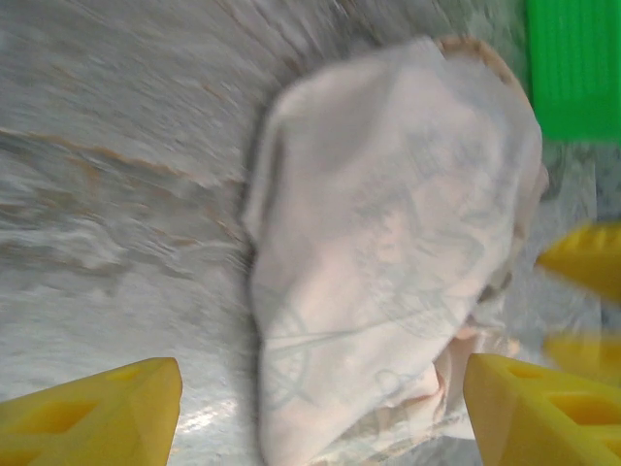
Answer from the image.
**Question:** The green basket at (x=571, y=69) and the t-shirt at (x=388, y=243): which one is nearer to the camera? Tell me briefly.
**Answer:** The t-shirt.

**Question:** If I'm looking through this camera, how far away is pixel (x=490, y=141)? Roughly is fine. Tell me briefly.
**Answer:** 9 inches or so.

**Question:** Depth of pixel (x=117, y=101) from the viewer? Roughly is fine. Tell me briefly.
**Answer:** The depth is 7 inches.

**Question:** How much further from the lens than pixel (x=174, y=413) is pixel (x=179, y=276)? Roughly is fine. Tell me briefly.
**Answer:** Around 4 inches, I think.

